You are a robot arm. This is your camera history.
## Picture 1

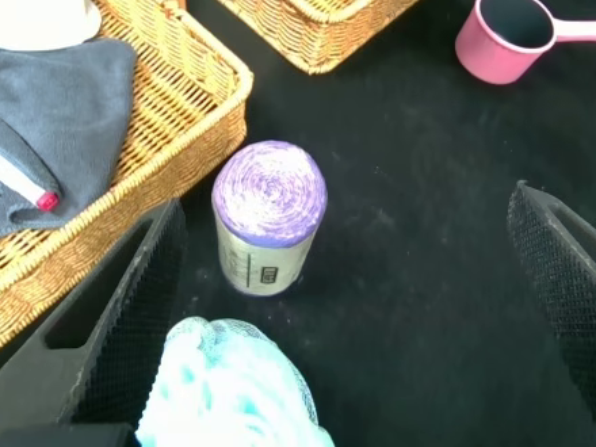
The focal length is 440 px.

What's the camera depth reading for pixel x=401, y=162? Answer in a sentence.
It's about 39.5 cm away.

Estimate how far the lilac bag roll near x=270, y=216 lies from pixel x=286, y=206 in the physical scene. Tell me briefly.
Just about 1.0 cm.

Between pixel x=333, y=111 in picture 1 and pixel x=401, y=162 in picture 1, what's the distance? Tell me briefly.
About 7.8 cm apart.

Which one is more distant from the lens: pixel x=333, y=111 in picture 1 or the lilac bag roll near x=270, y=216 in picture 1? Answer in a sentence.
The farther one is pixel x=333, y=111 in picture 1.

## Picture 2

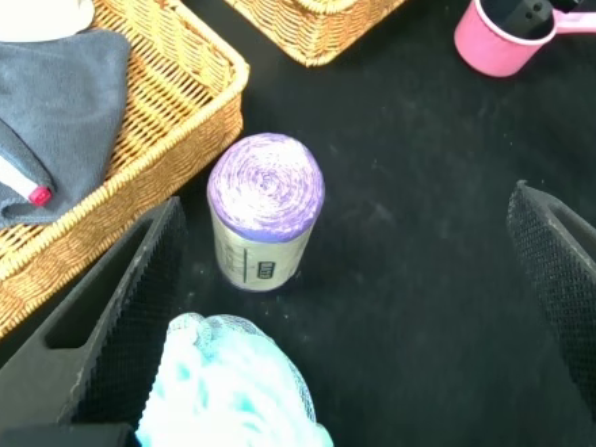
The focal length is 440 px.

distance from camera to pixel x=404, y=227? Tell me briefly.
Somewhere near 36.3 cm.

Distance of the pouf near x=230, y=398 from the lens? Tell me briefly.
21.1 cm or so.

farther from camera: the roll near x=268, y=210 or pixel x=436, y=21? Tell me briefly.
Probably pixel x=436, y=21.

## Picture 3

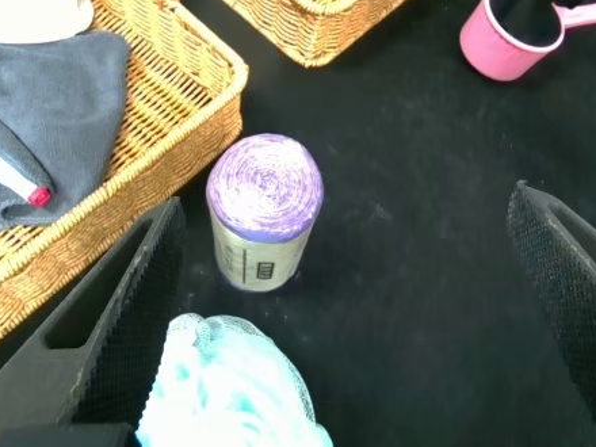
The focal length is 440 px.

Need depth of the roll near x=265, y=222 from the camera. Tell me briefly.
22.8 cm, roughly.

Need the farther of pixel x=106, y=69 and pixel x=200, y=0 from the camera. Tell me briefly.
Pixel x=200, y=0, by depth.

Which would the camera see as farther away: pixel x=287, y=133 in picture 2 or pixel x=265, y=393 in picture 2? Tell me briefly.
Pixel x=287, y=133 in picture 2, by depth.

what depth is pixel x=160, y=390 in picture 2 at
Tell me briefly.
21.5 cm from the camera.

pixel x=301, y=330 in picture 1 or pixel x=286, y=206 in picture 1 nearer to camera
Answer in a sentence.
Pixel x=286, y=206 in picture 1 is nearer the lens.

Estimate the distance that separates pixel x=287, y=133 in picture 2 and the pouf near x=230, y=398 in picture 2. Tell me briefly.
Approximately 23.5 cm.

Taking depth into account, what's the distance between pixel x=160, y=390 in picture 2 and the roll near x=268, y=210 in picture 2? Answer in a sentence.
The distance is about 10.3 cm.

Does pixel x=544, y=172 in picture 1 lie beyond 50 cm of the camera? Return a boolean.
False

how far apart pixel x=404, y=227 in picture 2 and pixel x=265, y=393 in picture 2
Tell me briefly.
Just about 19.8 cm.

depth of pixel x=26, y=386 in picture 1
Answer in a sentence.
The depth is 6.9 cm.

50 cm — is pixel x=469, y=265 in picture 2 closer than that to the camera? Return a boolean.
True

